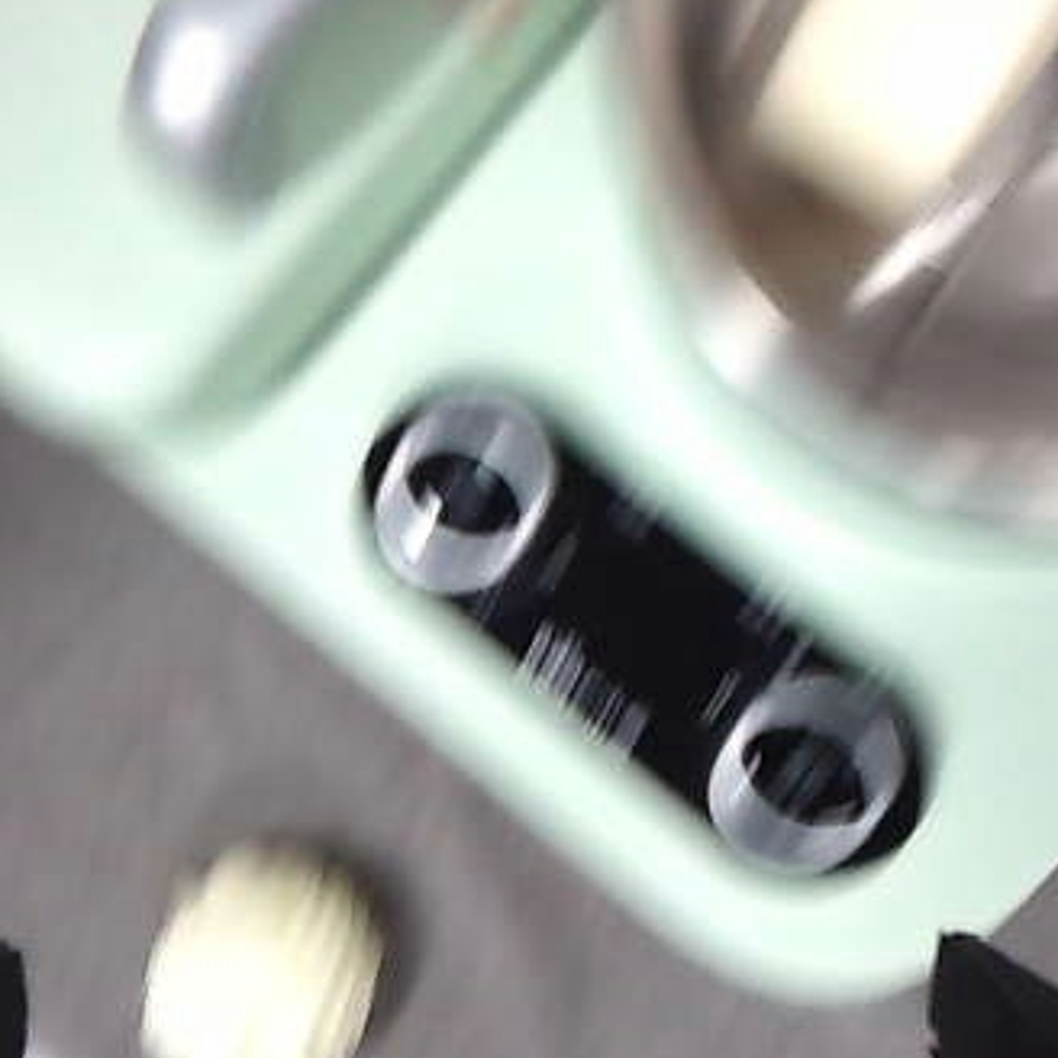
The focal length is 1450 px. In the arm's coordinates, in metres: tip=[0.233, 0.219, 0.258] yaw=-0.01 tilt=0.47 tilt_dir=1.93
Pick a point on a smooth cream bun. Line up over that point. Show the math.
Smooth cream bun: at (937, 14)
Spot straight below the gripper: (628, 841)
Error right in the image ≈ 0.051 m
Error up in the image ≈ 0.135 m
Image right, in the arm's axes = (cos(yaw), sin(yaw)) = (cos(-0.01), sin(-0.01)) = (1.000, -0.010)
Image up, in the arm's axes = (-sin(yaw), cos(yaw)) = (0.010, 1.000)
Move = error right × image right + error up × image up = 0.051 × (1.000, -0.010) + 0.135 × (0.010, 1.000) = (0.052, 0.134) m
Target = tip + move = (0.233, 0.219) + (0.052, 0.134) = (0.285, 0.353) m
Length of the move = √(0.052² + 0.134²) = 0.144 m
Lined up to begin with (within 0.02 m)? 0.144 ≥ 0.02, so no
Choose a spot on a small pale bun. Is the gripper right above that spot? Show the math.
Small pale bun: at (262, 975)
Spot straight below the gripper: (628, 841)
Error right in the image ≈ -0.087 m
Error up in the image ≈ -0.036 m
Image right, in the arm's axes = (cos(yaw), sin(yaw)) = (cos(-0.01), sin(-0.01)) = (1.000, -0.010)
Image up, in the arm's axes = (-sin(yaw), cos(yaw)) = (0.010, 1.000)
Move = error right × image right + error up × image up = -0.087 × (1.000, -0.010) + (-0.036) × (0.010, 1.000) = (-0.087, -0.035) m
Target = tip + move = (0.233, 0.219) + (-0.087, -0.035) = (0.146, 0.184) m
Length of the move = √((-0.087)² + (-0.035)²) = 0.094 m
Lined up (within 0.02 m)? 0.094 ≥ 0.02, so no
